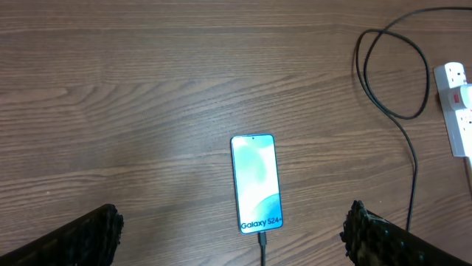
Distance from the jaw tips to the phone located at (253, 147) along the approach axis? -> Around 279 mm forward.
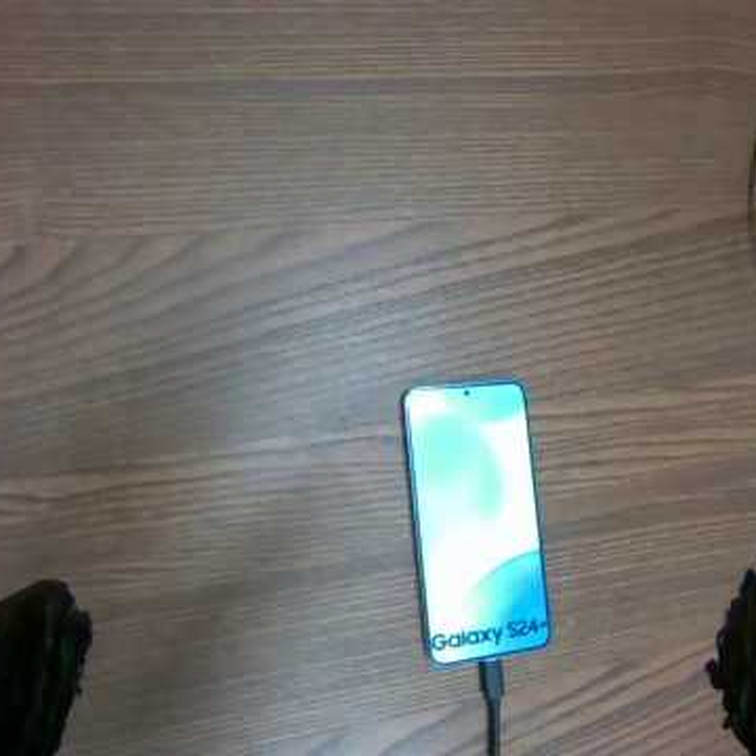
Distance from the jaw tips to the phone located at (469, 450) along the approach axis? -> Around 269 mm forward.
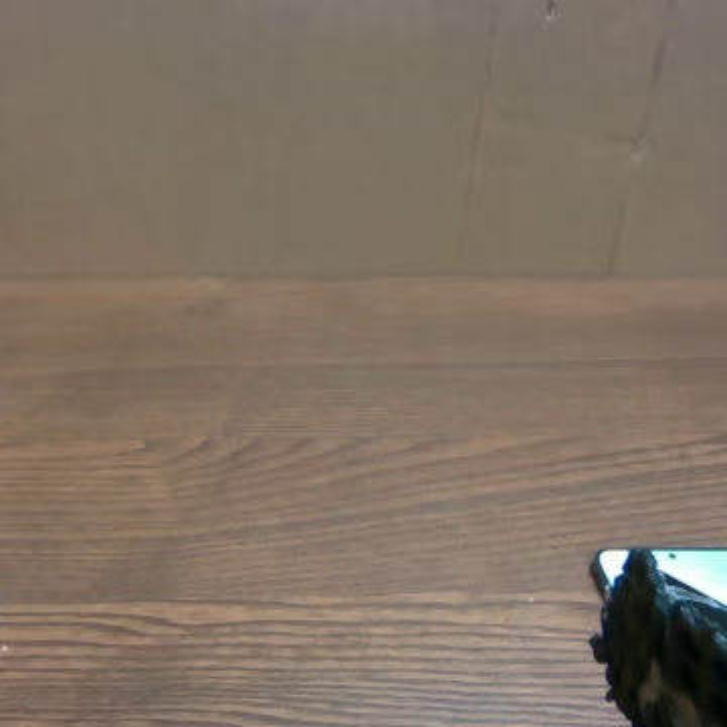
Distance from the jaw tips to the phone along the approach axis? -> Around 157 mm forward.
